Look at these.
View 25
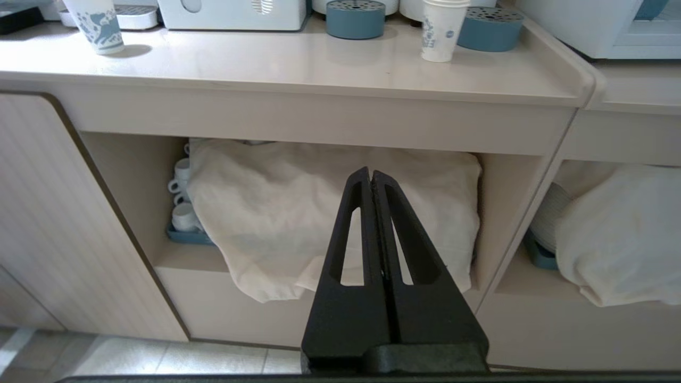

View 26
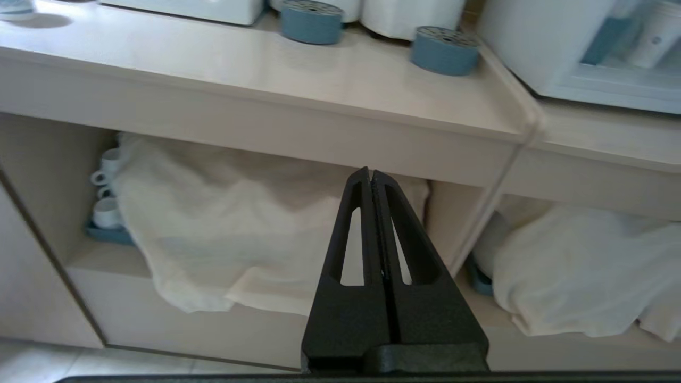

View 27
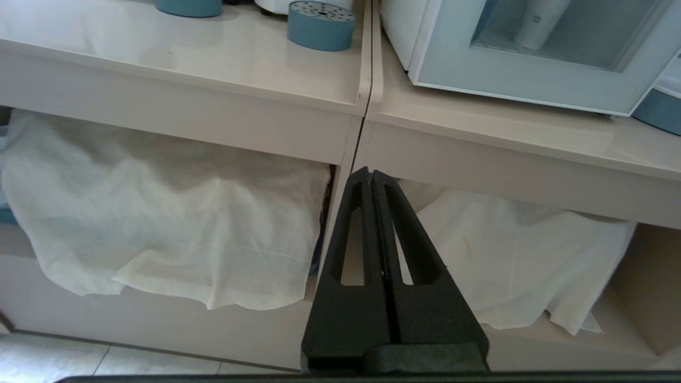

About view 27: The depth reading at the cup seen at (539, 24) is 59.9 cm.
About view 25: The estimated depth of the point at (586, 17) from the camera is 58.5 cm.
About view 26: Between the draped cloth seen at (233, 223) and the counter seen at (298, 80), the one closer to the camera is the counter.
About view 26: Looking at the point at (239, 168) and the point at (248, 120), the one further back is the point at (239, 168).
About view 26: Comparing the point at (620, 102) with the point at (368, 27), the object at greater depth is the point at (368, 27).
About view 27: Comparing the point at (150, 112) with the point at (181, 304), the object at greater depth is the point at (181, 304).
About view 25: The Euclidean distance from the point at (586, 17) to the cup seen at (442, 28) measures 26.0 cm.
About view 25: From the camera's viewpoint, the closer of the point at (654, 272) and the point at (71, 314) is the point at (654, 272).
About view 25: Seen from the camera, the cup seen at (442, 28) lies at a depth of 54.8 cm.
